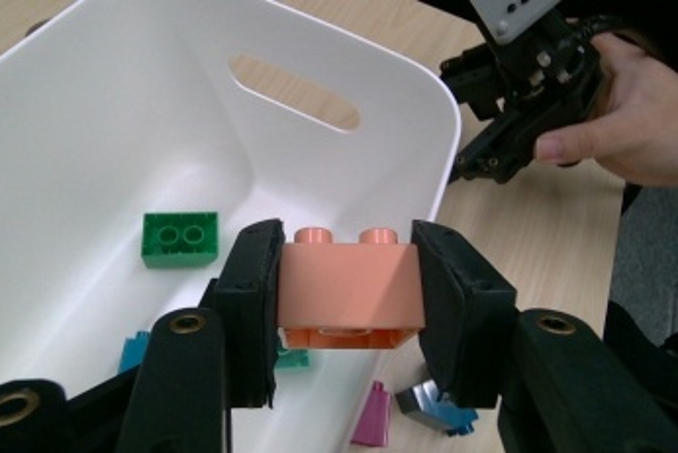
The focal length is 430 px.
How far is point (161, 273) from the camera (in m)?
0.29
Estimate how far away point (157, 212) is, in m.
0.30
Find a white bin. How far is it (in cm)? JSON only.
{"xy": [44, 118], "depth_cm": 20.2}
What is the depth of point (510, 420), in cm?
7.2
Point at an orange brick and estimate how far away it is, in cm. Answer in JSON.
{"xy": [347, 289], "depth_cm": 9.6}
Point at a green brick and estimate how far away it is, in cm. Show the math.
Location: (181, 236)
Edges: (144, 240), (216, 240)
Size in the image = 216 - 144 = 72 px
True size ≈ 4.6 cm
Distance = focal length · true size / size in the image = 430 · 4.6 / 72 = 27.5 cm
